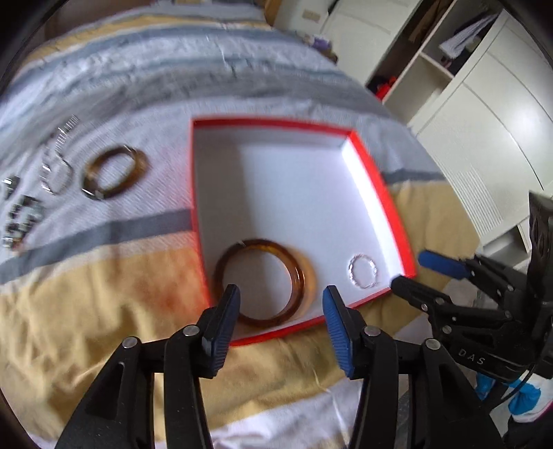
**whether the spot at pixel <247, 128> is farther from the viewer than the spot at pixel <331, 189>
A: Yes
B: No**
B: No

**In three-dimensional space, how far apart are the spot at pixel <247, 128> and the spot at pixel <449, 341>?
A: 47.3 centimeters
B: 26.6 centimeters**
B: 26.6 centimeters

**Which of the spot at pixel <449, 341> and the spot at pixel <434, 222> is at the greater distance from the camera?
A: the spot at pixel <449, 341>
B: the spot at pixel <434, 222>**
B: the spot at pixel <434, 222>

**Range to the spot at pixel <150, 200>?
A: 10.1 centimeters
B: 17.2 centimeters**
B: 17.2 centimeters

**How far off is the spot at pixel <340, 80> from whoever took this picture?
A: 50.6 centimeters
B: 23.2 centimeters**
A: 50.6 centimeters

